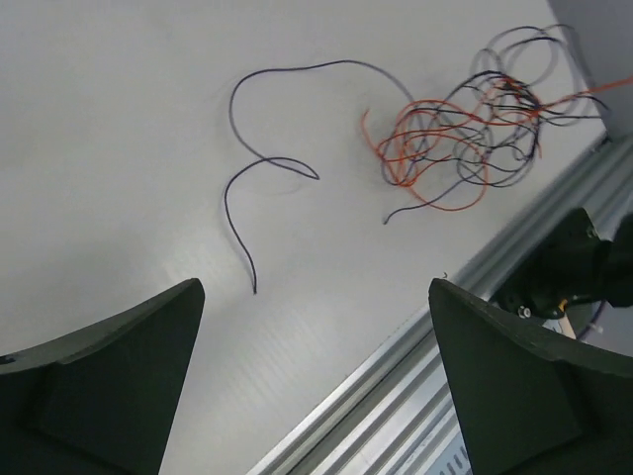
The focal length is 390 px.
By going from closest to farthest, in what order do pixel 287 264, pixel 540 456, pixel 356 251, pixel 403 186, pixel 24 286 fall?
pixel 540 456 → pixel 24 286 → pixel 287 264 → pixel 356 251 → pixel 403 186

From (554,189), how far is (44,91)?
55.8cm

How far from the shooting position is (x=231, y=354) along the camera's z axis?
1.018 feet

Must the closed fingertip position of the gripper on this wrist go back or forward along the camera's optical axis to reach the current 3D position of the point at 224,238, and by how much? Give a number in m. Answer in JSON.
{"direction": "forward", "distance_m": 0.165}

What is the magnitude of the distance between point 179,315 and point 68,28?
0.899 ft

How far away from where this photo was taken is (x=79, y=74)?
0.284 m

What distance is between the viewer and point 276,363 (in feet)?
1.064

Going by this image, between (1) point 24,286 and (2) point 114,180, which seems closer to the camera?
(1) point 24,286

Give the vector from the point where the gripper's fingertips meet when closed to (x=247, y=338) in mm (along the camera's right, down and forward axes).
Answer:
(-46, 59, 167)

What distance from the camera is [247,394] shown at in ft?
1.026

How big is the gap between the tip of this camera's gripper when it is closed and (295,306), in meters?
0.189

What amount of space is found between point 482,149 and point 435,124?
7.2 centimetres

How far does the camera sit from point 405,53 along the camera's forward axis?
40.9 centimetres

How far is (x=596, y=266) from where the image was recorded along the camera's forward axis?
39.1cm

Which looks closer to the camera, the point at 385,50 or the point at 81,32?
the point at 81,32

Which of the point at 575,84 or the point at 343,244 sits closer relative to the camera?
the point at 343,244

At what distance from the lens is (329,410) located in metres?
0.341

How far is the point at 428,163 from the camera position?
0.408 metres

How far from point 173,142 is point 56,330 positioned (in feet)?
0.521

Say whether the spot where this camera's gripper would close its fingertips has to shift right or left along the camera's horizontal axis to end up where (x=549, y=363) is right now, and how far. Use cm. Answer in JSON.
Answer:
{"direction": "right", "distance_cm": 4.8}

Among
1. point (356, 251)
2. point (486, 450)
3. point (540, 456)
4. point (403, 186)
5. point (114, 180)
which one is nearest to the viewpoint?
point (540, 456)

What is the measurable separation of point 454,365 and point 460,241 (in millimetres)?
322

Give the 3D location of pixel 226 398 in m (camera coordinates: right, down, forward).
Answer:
(-0.062, 0.120, 0.306)

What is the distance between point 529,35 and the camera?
49.9 cm

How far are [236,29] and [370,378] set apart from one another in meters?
0.336

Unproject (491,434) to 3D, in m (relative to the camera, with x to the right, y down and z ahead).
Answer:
(0.047, 0.048, 0.096)

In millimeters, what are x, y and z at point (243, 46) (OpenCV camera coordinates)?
(-54, -175, 336)
